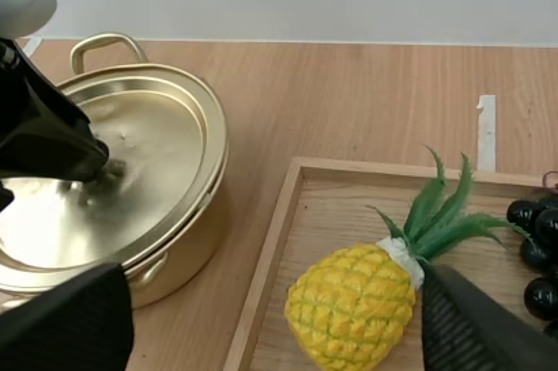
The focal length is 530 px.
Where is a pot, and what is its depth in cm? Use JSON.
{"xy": [151, 214], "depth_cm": 28.8}
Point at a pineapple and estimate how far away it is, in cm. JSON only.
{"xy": [349, 310], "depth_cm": 24.4}
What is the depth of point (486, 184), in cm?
33.0
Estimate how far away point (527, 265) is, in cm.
30.5
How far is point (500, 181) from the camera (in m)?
0.327
